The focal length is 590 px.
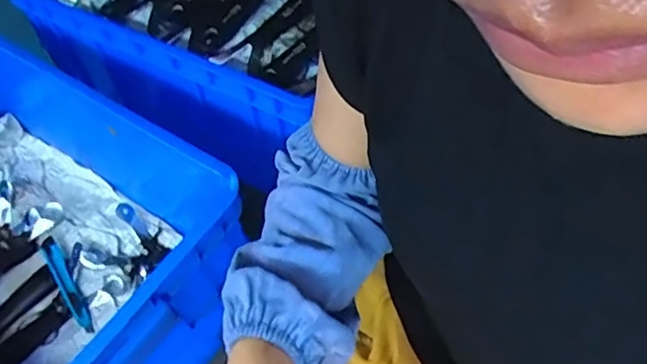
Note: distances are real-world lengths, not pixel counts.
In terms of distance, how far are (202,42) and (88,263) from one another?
11.49 inches

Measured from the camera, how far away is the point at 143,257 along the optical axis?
0.695 meters

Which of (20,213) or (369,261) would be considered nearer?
(369,261)

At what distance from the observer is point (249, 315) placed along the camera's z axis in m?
0.352

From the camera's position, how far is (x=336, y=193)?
428 mm

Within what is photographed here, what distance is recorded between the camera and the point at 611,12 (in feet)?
0.253

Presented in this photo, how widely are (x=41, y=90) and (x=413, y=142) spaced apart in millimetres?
739

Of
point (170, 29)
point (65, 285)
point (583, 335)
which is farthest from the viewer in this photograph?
point (170, 29)

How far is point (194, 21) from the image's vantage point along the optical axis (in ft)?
2.414

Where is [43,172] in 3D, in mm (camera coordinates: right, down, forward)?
(-376, -13, 787)

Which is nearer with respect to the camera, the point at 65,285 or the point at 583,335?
the point at 583,335

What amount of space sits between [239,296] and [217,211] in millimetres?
149

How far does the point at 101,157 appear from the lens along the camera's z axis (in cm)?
79.9

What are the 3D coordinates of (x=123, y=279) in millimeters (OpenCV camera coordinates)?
(-231, 112, 679)

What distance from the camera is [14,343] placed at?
64.5cm

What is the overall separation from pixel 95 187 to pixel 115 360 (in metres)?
0.376

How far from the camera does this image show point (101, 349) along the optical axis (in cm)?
43.9

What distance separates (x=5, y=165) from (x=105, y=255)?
0.232m

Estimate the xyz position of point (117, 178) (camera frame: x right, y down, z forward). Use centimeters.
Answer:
(-27.0, -0.4, 77.0)

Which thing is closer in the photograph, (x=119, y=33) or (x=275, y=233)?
(x=275, y=233)

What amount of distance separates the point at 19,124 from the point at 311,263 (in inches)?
23.68

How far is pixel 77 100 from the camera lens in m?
0.874

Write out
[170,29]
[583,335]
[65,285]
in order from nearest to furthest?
[583,335]
[65,285]
[170,29]
